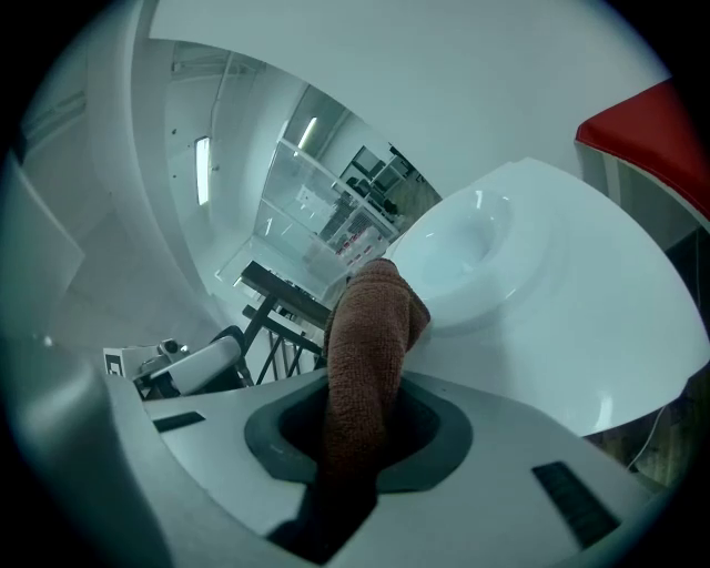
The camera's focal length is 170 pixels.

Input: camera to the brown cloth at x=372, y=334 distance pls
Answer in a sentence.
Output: The range from the camera to the brown cloth at x=372, y=334 is 0.08 m.
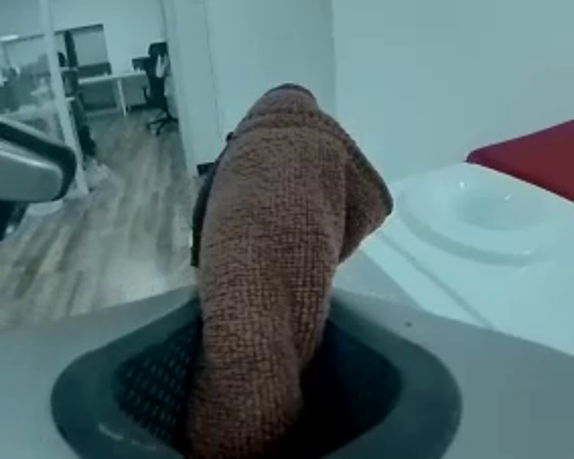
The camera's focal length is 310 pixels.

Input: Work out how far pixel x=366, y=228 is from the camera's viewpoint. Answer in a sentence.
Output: In camera coordinates, pixel x=366, y=228 has a depth of 0.12 m.
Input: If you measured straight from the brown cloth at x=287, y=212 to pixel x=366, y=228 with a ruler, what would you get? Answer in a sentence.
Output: The Euclidean distance from the brown cloth at x=287, y=212 to pixel x=366, y=228 measures 0.04 m.
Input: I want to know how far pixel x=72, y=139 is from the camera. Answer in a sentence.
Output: The camera is separated from pixel x=72, y=139 by 2.00 m.
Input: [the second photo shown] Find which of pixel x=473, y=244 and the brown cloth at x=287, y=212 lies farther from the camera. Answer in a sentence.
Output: Of pixel x=473, y=244 and the brown cloth at x=287, y=212, the one sitting further away is pixel x=473, y=244.
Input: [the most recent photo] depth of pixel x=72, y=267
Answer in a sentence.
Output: The camera depth at pixel x=72, y=267 is 1.49 m.
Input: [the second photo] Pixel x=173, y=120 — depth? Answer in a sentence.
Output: Judging by eye, pixel x=173, y=120 is 3.63 m from the camera.
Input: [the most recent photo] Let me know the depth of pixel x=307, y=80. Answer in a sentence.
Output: Seen from the camera, pixel x=307, y=80 lies at a depth of 0.59 m.
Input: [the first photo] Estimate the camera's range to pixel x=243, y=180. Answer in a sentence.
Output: The distance between the lens and pixel x=243, y=180 is 2.43 m.
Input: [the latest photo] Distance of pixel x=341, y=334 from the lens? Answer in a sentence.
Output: Measured from the camera, pixel x=341, y=334 is 0.09 m away.
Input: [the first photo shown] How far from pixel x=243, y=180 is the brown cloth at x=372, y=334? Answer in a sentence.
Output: Taking depth into account, the brown cloth at x=372, y=334 and pixel x=243, y=180 are 3.75 m apart.
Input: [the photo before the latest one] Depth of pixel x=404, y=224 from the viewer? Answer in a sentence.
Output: The depth of pixel x=404, y=224 is 2.60 m.
